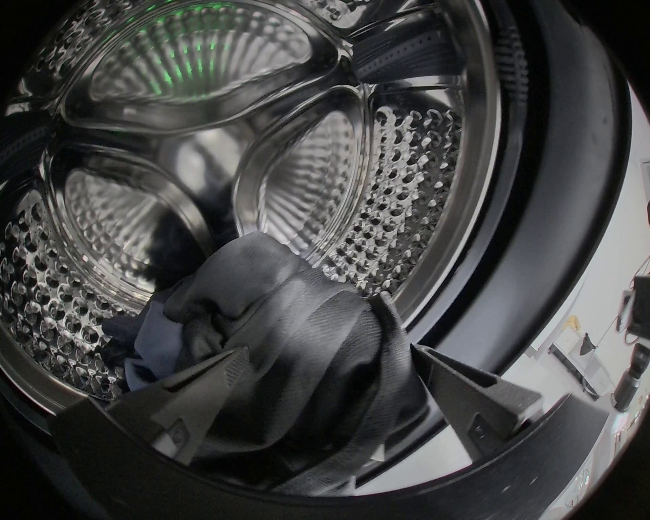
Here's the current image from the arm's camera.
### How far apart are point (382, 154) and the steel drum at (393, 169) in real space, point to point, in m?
approx. 0.034 m

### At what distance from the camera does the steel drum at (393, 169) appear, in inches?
approx. 9.4 in

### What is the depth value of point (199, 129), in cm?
approx. 13.3 cm

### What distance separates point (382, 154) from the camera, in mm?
approx. 247 mm

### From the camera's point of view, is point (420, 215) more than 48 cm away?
no

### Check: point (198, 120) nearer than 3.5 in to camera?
no

